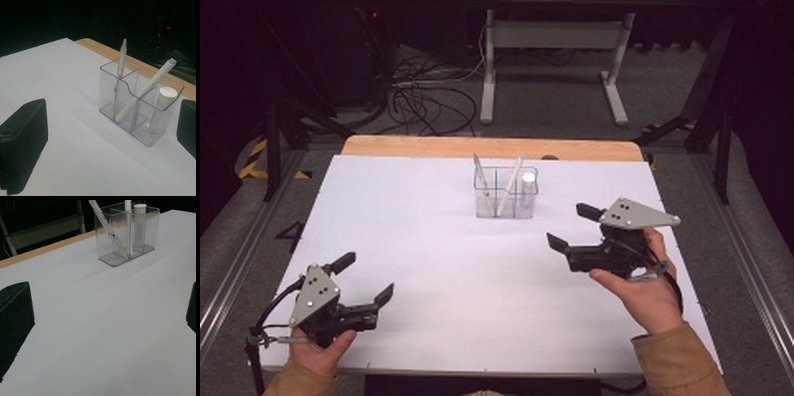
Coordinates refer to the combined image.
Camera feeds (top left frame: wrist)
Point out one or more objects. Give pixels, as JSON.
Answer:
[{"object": "white tube", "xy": [160, 108]}]

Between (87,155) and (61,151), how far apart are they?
0.044 m

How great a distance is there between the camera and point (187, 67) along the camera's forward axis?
199.1 centimetres

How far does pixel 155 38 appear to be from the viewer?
1863mm

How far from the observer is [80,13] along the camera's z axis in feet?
4.771

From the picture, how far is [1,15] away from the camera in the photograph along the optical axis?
1.012 metres

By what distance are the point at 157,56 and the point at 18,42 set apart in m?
1.466

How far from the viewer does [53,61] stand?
1.725 ft

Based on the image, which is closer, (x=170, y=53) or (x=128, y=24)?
(x=128, y=24)

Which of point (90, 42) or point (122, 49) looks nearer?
point (122, 49)

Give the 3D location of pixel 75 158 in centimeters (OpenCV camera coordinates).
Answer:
(-3.6, 9.6, 28.3)

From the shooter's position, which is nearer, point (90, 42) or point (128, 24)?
point (90, 42)

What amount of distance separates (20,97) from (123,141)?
0.244 metres

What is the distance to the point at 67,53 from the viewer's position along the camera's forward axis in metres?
0.571

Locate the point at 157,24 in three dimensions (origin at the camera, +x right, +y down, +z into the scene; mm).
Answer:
(597, -739, 1802)

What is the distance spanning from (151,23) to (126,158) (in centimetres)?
158.0

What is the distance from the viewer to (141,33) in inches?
65.97

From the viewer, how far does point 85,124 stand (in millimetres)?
340
